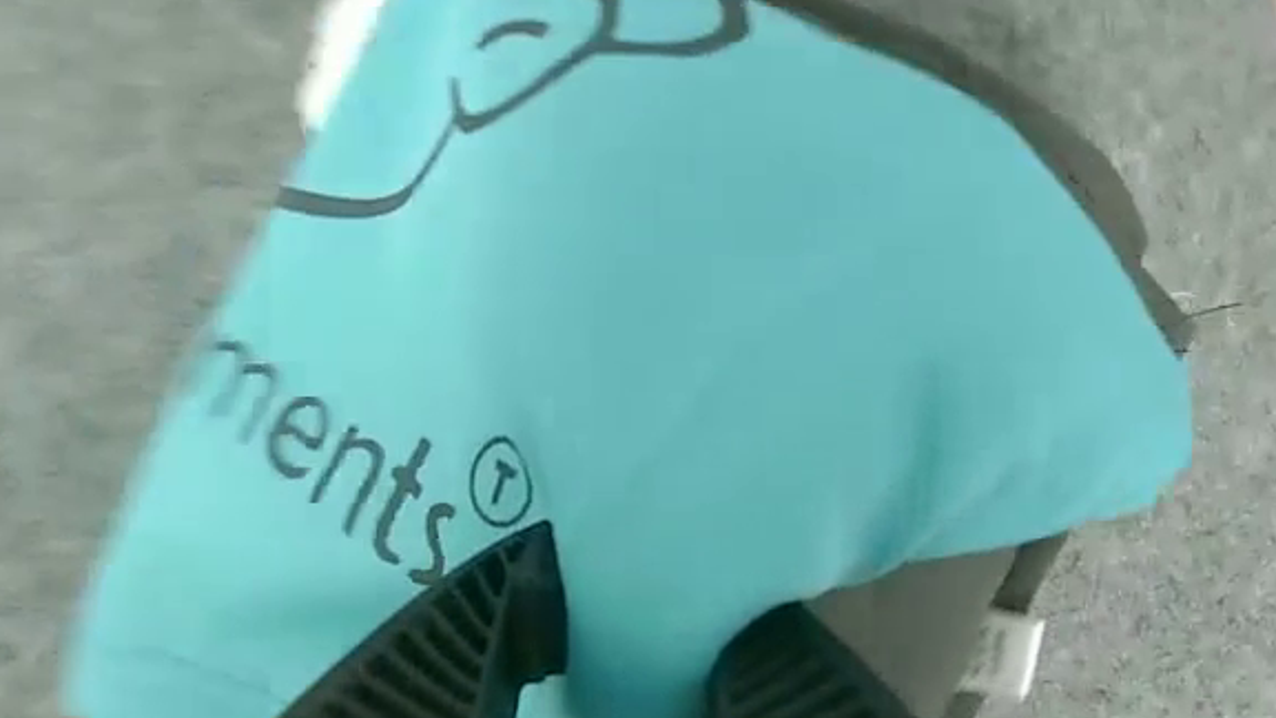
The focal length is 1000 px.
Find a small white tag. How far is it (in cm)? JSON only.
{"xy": [1006, 650], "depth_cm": 28.1}
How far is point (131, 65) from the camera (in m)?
0.244
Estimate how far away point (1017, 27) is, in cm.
27.8
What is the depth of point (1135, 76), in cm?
28.5
